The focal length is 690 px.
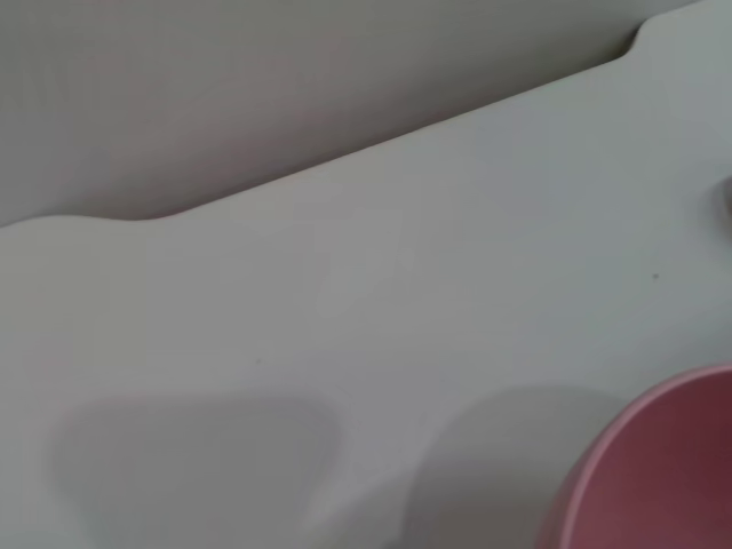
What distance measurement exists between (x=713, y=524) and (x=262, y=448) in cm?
16.3

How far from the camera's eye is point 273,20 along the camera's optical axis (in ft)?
0.984

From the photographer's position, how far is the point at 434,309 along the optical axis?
0.315m

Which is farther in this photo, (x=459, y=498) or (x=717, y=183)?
(x=717, y=183)

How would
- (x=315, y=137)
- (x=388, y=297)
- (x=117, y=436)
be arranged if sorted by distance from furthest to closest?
1. (x=315, y=137)
2. (x=388, y=297)
3. (x=117, y=436)

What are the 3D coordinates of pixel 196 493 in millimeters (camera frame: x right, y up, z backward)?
(-59, -79, -257)

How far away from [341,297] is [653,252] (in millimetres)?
162

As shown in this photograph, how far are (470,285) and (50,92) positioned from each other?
194 millimetres

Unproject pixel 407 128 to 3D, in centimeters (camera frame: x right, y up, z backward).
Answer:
(2.9, 8.8, -41.5)

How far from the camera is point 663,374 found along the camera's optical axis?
0.311 m

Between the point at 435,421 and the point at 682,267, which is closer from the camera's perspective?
the point at 435,421

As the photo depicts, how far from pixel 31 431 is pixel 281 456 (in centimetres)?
9.3

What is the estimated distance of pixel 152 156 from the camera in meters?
0.323

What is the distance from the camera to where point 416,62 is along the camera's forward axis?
373 millimetres

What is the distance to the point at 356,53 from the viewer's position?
34.3 cm

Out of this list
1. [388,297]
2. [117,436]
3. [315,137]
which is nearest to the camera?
[117,436]

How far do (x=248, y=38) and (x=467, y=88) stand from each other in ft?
0.530

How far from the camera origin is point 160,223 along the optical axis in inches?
12.74

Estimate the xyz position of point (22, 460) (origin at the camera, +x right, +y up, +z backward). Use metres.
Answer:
(-0.122, -0.067, -0.256)

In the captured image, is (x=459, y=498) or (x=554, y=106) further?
(x=554, y=106)

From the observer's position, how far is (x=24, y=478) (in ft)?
0.829

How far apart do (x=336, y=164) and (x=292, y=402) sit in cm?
13.5

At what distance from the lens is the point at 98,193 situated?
323 millimetres
